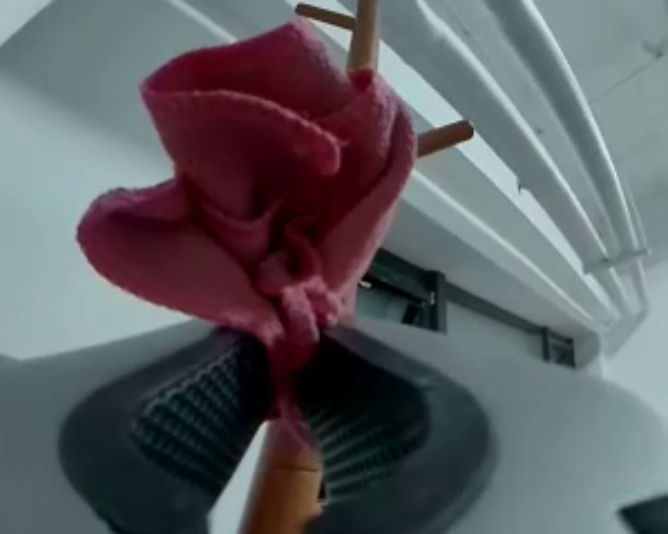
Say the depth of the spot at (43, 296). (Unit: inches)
14.4 inches.
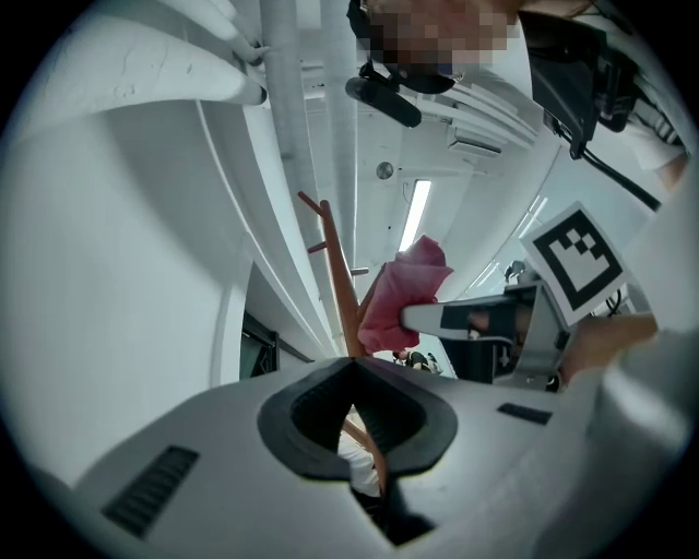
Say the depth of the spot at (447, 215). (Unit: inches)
100.0 inches.
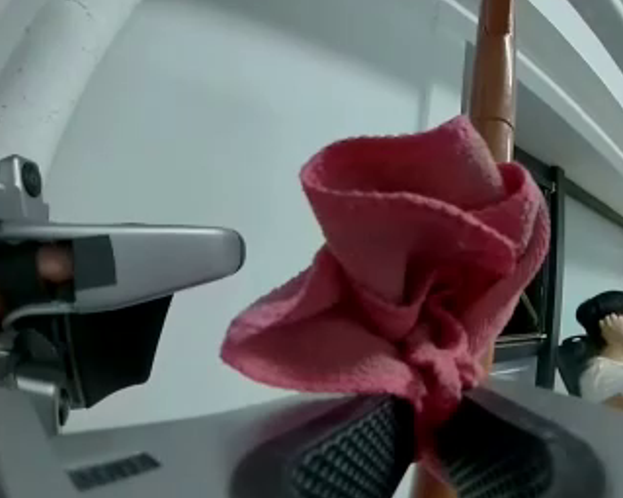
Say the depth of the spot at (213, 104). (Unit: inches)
18.5 inches.
